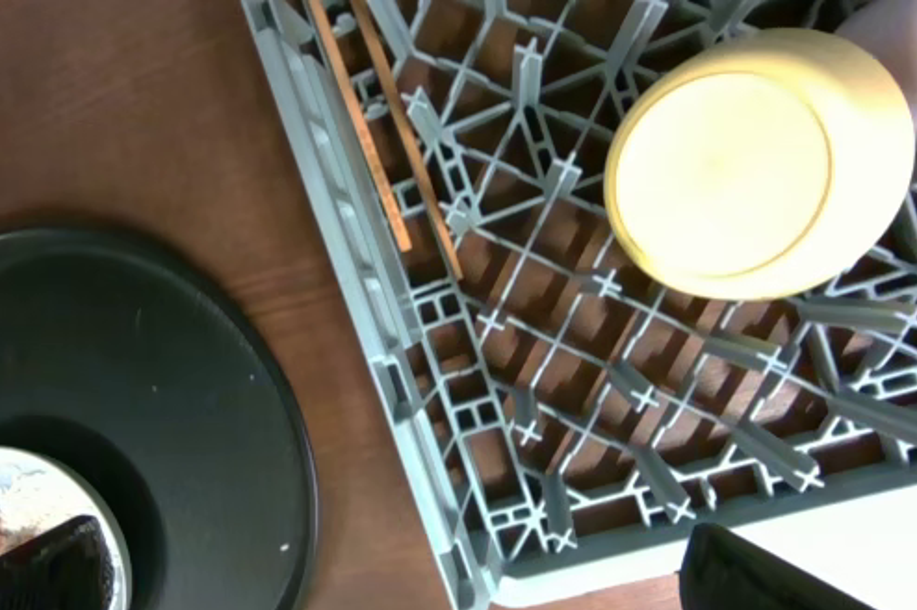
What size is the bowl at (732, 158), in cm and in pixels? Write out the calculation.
Physical size: about 10.4 cm
Opposite edges: (703, 53), (819, 283)
Apparent size = sqrt((819 - 703)^2 + (283 - 53)^2) = 258 px
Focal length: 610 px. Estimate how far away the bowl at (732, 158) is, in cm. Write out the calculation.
Distance = focal length * physical size / apparent size = 610 * 10.4 / 258 = 24.6 cm
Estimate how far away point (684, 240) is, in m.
0.255
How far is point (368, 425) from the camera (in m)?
0.388
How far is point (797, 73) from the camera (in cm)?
21.8
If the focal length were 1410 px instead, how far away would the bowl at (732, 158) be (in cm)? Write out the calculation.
Distance = focal length * physical size / apparent size = 1410 * 10.4 / 258 = 56.8 cm
